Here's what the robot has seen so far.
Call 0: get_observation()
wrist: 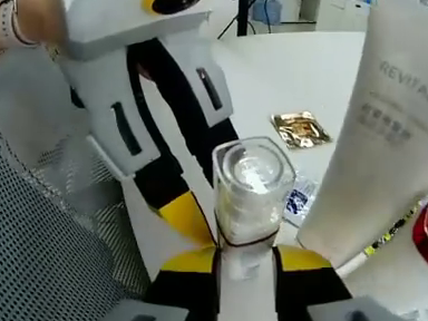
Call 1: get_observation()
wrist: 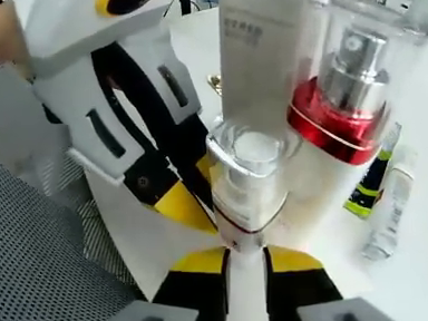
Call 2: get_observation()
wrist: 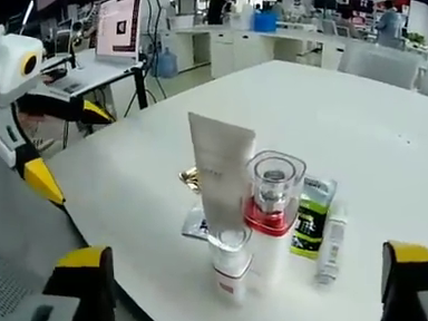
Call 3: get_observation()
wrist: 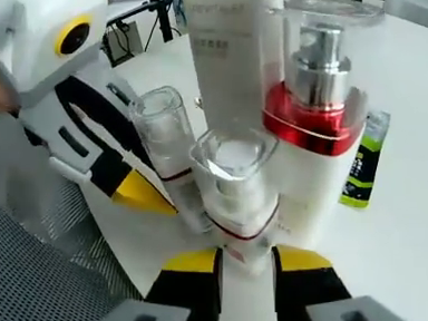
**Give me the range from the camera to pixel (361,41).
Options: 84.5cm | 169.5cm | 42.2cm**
42.2cm

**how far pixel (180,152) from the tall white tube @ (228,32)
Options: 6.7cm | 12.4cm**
6.7cm

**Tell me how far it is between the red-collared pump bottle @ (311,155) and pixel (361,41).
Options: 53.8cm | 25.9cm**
53.8cm

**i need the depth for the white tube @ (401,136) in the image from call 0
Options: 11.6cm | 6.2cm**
6.2cm

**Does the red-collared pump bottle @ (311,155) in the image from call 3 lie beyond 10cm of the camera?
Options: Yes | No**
No

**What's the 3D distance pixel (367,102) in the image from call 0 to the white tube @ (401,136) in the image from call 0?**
1.8cm.

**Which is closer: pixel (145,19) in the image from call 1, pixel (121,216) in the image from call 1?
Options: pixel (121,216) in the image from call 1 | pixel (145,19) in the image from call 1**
pixel (145,19) in the image from call 1

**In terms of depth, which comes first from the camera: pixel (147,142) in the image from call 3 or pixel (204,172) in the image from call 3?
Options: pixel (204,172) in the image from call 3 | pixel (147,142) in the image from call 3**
pixel (204,172) in the image from call 3

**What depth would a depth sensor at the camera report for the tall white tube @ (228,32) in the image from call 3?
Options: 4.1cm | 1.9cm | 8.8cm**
8.8cm

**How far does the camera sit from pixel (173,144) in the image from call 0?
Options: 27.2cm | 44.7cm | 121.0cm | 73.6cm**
27.2cm

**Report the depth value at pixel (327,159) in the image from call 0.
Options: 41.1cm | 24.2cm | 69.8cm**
24.2cm

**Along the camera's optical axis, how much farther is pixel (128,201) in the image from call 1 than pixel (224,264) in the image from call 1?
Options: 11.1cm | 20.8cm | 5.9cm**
11.1cm

